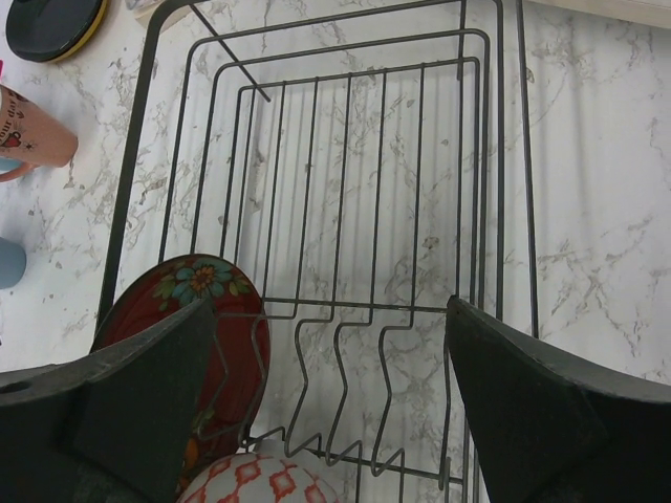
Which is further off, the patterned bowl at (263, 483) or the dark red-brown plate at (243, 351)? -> The more distant is the dark red-brown plate.
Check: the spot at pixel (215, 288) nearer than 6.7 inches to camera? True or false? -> False
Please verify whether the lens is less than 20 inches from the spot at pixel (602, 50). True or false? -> True
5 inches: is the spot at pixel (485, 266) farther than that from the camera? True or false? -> True
